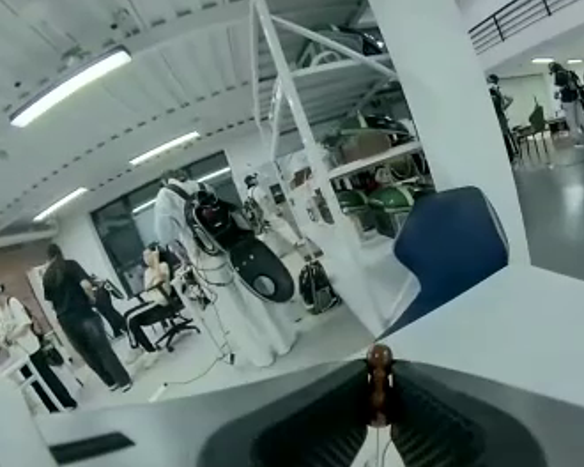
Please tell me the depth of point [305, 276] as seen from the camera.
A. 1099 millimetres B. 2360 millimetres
B
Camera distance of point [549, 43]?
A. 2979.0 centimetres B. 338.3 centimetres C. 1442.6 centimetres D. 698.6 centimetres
B
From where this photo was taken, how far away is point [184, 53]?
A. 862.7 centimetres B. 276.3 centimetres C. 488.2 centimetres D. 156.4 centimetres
B
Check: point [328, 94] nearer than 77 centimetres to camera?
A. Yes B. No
B
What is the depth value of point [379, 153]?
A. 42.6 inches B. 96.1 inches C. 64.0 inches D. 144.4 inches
A
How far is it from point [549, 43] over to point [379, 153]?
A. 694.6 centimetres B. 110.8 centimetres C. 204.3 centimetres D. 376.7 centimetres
A
